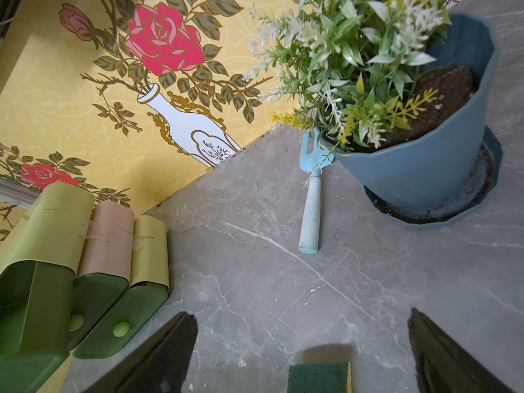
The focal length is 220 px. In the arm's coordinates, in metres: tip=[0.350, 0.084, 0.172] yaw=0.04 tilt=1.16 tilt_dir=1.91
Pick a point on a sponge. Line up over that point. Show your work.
Sponge: pixel (315, 377)
Going straight down, the gripper lands at: (395, 346)
Error right in the image: about -0.075 m
Error up in the image: about -0.023 m
Image right, in the arm's axes = (cos(yaw), sin(yaw)) = (cos(0.04), sin(0.04)) = (0.999, 0.040)
Image up, in the arm's axes = (-sin(yaw), cos(yaw)) = (-0.040, 0.999)
Move = error right * image right + error up * image up = -0.075 * (0.999, 0.040) + (-0.023) * (-0.040, 0.999) = (-0.074, -0.026) m
New position = tip + move = (0.350, 0.084) + (-0.074, -0.026) = (0.276, 0.058) m
Distance to move = sqrt((-0.074)^2 + (-0.026)^2) = 0.078 m
Already lined up (within 0.02 m)? 0.078 >= 0.02, so no
